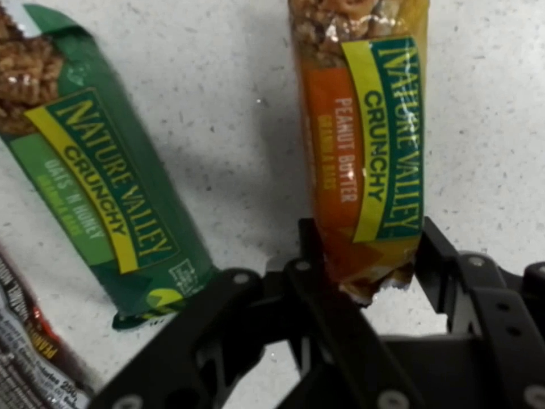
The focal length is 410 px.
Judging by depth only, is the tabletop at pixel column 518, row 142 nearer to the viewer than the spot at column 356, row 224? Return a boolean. false
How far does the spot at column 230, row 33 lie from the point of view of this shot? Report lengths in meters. 0.148 meters
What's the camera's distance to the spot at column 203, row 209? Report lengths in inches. 7.0 inches
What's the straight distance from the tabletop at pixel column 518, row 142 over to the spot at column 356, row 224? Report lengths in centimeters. 8.1 centimeters
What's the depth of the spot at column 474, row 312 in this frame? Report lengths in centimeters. 9.3 centimeters
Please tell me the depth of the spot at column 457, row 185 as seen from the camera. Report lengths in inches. 6.7 inches
